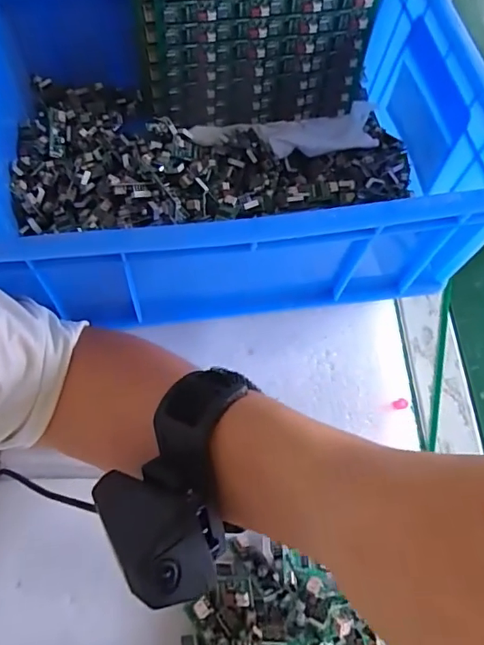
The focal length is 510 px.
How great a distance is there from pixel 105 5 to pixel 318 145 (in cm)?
20.2

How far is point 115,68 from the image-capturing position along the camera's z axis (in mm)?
426

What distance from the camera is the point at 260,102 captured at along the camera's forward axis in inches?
16.55

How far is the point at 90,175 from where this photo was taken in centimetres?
37.4

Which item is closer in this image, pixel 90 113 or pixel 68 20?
pixel 68 20

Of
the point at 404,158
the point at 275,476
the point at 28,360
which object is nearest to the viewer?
the point at 275,476

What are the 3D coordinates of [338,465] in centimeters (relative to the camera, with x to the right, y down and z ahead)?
(2.8, 4.1, 16.0)

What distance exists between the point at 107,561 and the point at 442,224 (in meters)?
0.28

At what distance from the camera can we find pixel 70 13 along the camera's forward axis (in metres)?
0.38

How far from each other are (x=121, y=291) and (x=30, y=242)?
0.246 ft

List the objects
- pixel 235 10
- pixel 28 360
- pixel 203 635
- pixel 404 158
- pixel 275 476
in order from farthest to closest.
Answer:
pixel 404 158, pixel 235 10, pixel 203 635, pixel 28 360, pixel 275 476

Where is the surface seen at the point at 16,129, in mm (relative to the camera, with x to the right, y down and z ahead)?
(-181, -155, 385)

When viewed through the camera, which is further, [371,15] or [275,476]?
[371,15]

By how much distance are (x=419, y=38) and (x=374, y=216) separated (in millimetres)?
204

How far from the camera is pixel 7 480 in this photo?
330 millimetres

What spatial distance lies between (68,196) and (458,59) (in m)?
0.29

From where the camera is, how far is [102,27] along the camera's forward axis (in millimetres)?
391

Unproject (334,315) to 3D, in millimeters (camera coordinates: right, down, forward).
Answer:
(68, -6, 391)

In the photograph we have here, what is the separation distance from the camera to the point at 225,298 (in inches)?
14.74

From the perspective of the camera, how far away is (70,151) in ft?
1.31

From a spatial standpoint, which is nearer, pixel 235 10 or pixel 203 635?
pixel 203 635

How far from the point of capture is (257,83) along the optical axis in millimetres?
405

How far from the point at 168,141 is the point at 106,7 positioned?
11.9cm
